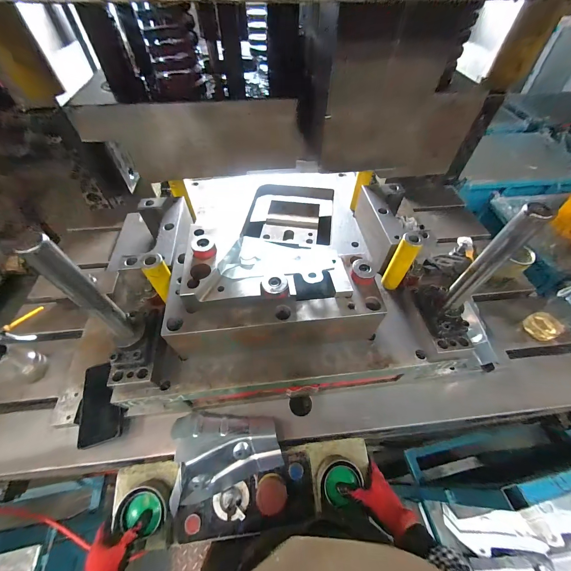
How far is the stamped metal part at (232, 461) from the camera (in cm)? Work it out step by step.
Endpoints: (169, 500), (280, 449)
True span ≈ 23.9 cm
Span in pixels = √((280 − 169)² + (500 − 449)²) = 122 px
Focal length ≈ 260 px
Distance = focal length × true span ÷ span in pixels = 260 × 23.9 ÷ 122 = 50.9 cm
